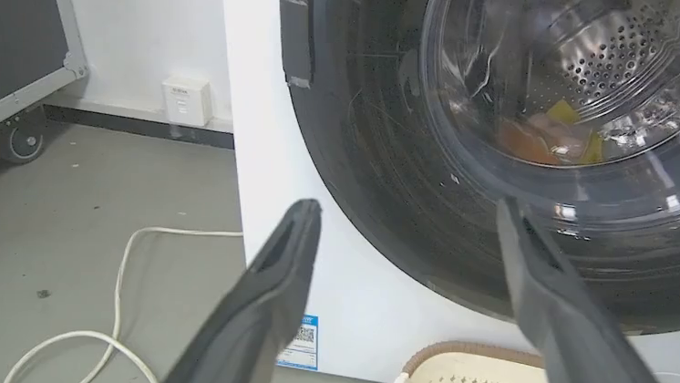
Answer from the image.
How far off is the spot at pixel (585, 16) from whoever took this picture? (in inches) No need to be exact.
approx. 13 inches
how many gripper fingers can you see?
two fingers
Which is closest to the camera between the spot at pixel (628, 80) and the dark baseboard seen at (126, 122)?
the spot at pixel (628, 80)
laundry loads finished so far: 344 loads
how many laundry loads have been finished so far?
344 loads have been finished so far.
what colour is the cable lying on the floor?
the cable is white.
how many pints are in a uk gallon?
8 pints
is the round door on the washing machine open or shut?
the washing machine door is shut.
